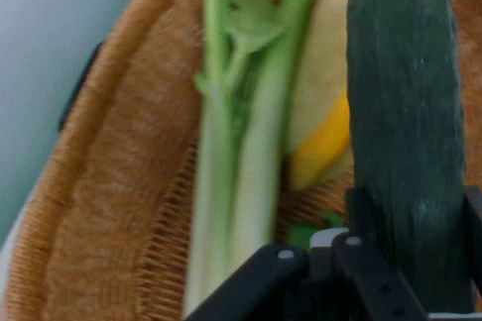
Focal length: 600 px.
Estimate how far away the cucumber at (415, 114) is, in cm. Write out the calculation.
True size: about 3.1 cm
Endpoints: (351, 119), (461, 112)
Apparent size = sqrt((461 - 351)^2 + (119 - 112)^2) = 110 px
Distance from the camera = focal length * true size / apparent size = 600 * 3.1 / 110 = 16.9 cm
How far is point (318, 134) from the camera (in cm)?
36.6
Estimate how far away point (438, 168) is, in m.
0.17
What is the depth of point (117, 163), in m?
0.39
